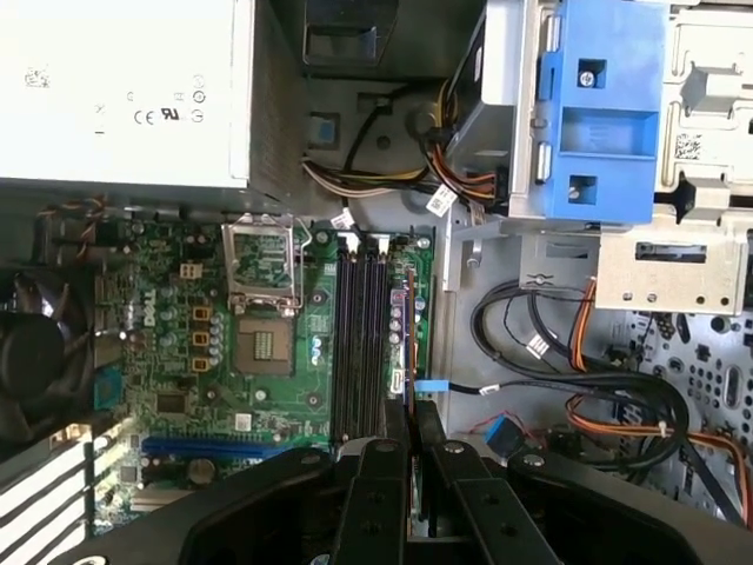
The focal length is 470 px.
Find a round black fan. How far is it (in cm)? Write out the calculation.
Pixel: (45, 344)
Edge pixels: (46, 270), (46, 432)
Size in pixels = 432 - 270 = 162 px
Real size: about 8.8 cm
Distance from the camera = focal length * real size / size in pixels = 470 * 8.8 / 162 = 25.5 cm
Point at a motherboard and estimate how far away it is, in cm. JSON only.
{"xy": [267, 330], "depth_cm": 33.3}
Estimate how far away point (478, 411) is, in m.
0.352
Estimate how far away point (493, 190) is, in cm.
30.4
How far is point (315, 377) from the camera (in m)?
0.338
